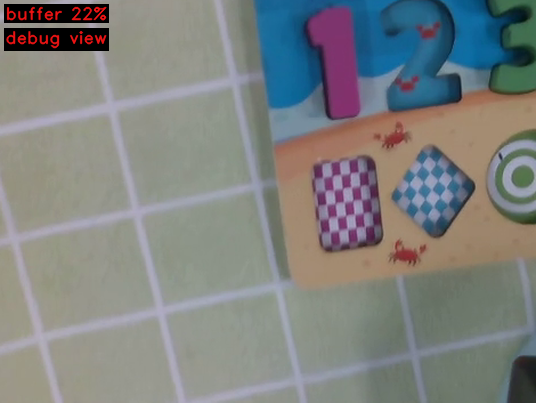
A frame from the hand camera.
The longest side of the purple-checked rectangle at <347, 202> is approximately 1.3 inches.
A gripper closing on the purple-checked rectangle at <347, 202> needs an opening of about 0.9 inches.
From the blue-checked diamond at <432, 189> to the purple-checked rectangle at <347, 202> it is 1.2 inches.
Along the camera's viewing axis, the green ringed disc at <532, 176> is 10.0 inches out.
